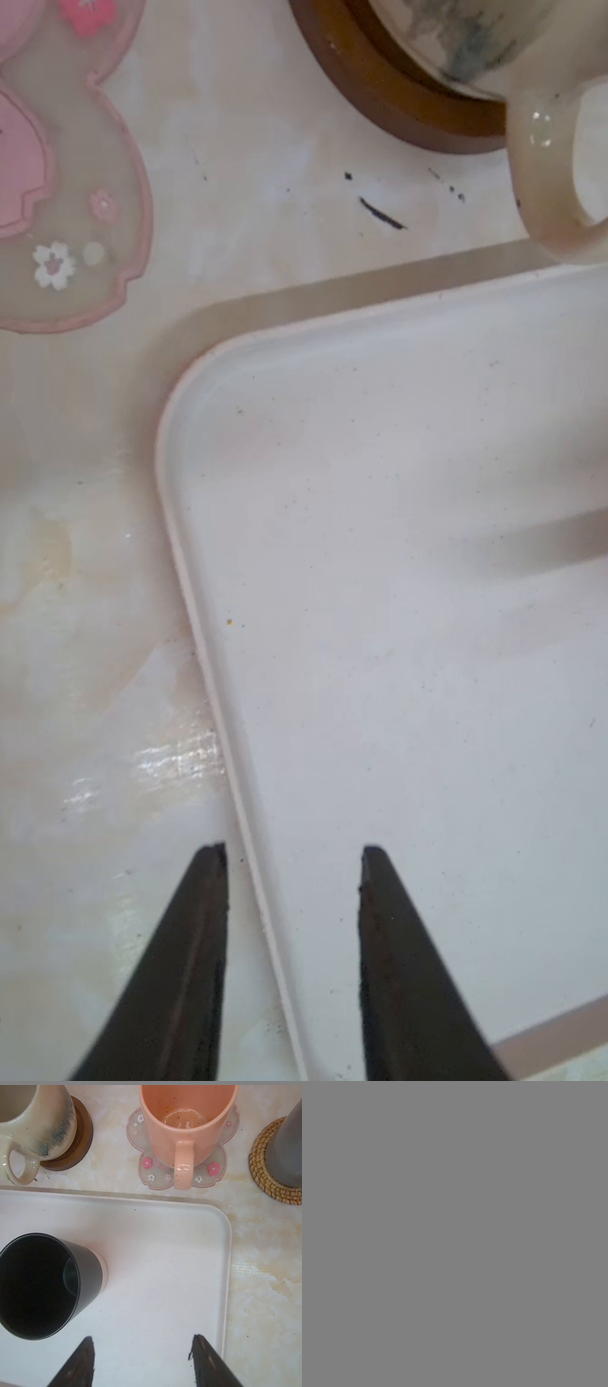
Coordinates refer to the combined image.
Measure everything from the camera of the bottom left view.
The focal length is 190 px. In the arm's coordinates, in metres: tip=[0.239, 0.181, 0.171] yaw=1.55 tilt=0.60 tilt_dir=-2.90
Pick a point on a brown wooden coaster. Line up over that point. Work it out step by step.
Brown wooden coaster: at (82, 1145)
Spot straight below the gripper: (161, 1294)
Gap right in the picture ~ -0.111 m
Gap up in the picture ~ 0.198 m
Picture right, in the arm's axes = (cos(yaw), sin(yaw)) = (cos(1.55), sin(1.55)) = (0.021, 1.000)
Picture up, in the arm's axes = (-sin(yaw), cos(yaw)) = (-1.000, 0.021)
Move = gap right * picture right + gap up * picture up = -0.111 * (0.021, 1.000) + 0.198 * (-1.000, 0.021) = (-0.200, -0.107) m
Target = tip + move = (0.239, 0.181) + (-0.200, -0.107) = (0.039, 0.074) m
Length of the move = sqrt((-0.200)**2 + (-0.107)**2) = 0.227 m
Lined up before the move (within 0.02 m)? 0.227 >= 0.02, so no
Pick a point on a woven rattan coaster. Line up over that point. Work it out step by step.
Woven rattan coaster: at (261, 1163)
Spot straight below the gripper: (161, 1294)
Gap right in the picture ~ 0.130 m
Gap up in the picture ~ 0.157 m
Picture right, in the arm's axes = (cos(yaw), sin(yaw)) = (cos(1.55), sin(1.55)) = (0.021, 1.000)
Picture up, in the arm's axes = (-sin(yaw), cos(yaw)) = (-1.000, 0.021)
Move = gap right * picture right + gap up * picture up = 0.130 * (0.021, 1.000) + 0.157 * (-1.000, 0.021) = (-0.154, 0.133) m
Target = tip + move = (0.239, 0.181) + (-0.154, 0.133) = (0.085, 0.314) m
Length of the move = sqrt((-0.154)**2 + 0.133**2) = 0.203 m
Lined up before the move (within 0.02 m)? 0.203 >= 0.02, so no
